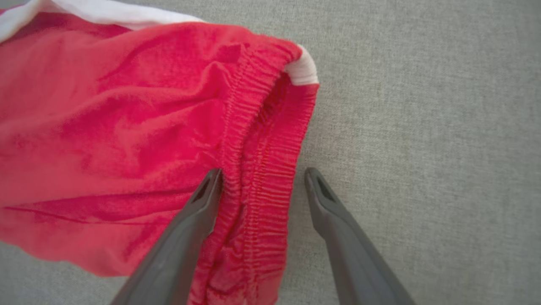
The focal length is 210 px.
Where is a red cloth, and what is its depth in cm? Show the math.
Location: (154, 104)
Opposite edges: (120, 274), (166, 25)
Size in the image = sqrt((166 - 120)**2 + (274 - 25)**2) = 253 px
Actual size ~ 13.1 cm
Distance = focal length * actual size / size in the image = 210 * 13.1 / 253 = 10.9 cm
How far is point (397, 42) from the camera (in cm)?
11.3
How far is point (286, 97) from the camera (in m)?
0.10
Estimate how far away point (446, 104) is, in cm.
10.2
